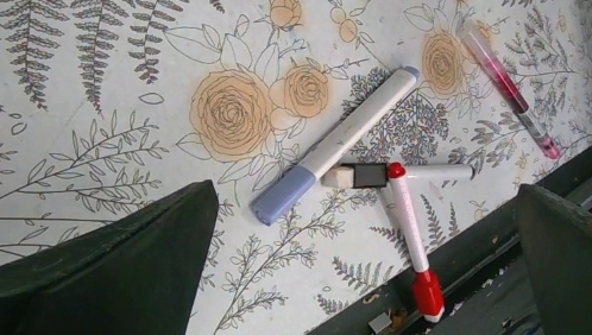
Distance, the spot at pixel (64, 55) to the spot at pixel (131, 89)? I need it in meters. Reply in plain English.
=> approx 0.026 metres
depth check: the spot at pixel (119, 226) beyond the spot at pixel (88, 77)? Write 1 for yes and 0 for no.
=> 0
Find which of the spot at pixel (117, 278) and the spot at pixel (131, 89) lies farther from the camera. Reply in plain English.
=> The spot at pixel (131, 89) is the farther one.
What's the camera's distance to the spot at pixel (398, 44)? I need it in meters. Reply in plain English.
=> I'd estimate 0.286 metres.
Which one is deeper in the image, the spot at pixel (64, 55) or the spot at pixel (251, 108)? Reply in plain English.
=> the spot at pixel (251, 108)
What's the straight distance from the spot at pixel (88, 77) over to the spot at pixel (398, 44)? I need it in meters. Reply in plain English.
=> It's about 0.165 metres.
I'm wondering how far the spot at pixel (251, 108) is from the spot at pixel (119, 226). I need it in meters. Reply in plain English.
=> That's roughly 0.131 metres.
